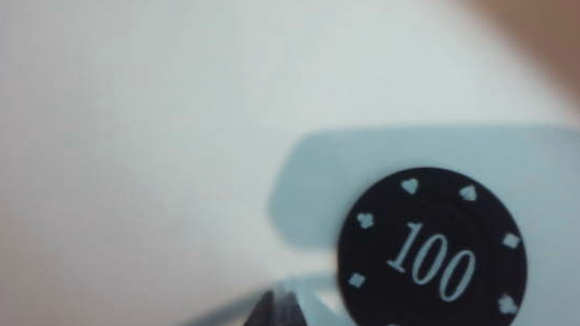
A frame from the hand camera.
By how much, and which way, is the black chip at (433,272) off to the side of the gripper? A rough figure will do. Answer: For the black chip at (433,272): 3 centimetres to the right.
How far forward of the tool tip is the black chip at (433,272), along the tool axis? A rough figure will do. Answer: 1 centimetre from the fingertips.
